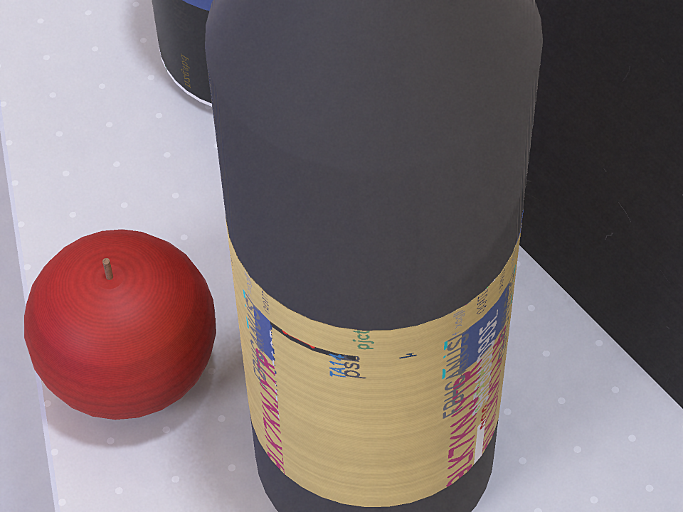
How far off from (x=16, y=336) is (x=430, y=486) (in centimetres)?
94.2

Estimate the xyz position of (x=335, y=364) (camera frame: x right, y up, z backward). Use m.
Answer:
(-0.002, -0.032, -0.531)

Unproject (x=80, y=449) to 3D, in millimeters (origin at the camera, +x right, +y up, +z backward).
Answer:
(-96, -71, -667)

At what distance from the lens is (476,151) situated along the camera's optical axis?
17.90 inches

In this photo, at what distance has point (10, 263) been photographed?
5.042 feet

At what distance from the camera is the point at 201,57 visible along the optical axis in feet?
2.365

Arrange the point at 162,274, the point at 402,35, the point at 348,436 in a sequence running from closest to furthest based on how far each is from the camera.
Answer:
the point at 402,35 → the point at 348,436 → the point at 162,274

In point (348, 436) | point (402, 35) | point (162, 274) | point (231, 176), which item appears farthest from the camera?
point (162, 274)

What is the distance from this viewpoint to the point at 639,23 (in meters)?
0.555

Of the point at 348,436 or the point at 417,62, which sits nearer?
the point at 417,62

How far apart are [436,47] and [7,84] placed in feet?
1.201

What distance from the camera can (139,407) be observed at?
64.2 centimetres

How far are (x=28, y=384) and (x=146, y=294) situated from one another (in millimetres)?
867

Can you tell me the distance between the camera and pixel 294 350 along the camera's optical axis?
535 millimetres

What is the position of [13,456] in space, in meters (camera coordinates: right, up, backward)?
(-0.260, -0.159, -1.436)

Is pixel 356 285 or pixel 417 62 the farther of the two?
pixel 356 285

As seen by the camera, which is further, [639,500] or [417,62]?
[639,500]

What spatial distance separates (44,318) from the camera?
634 millimetres

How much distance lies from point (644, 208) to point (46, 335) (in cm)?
21.1

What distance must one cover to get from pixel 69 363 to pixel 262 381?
0.090m

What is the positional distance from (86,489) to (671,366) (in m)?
0.218

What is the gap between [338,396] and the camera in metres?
0.547

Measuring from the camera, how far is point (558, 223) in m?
0.675
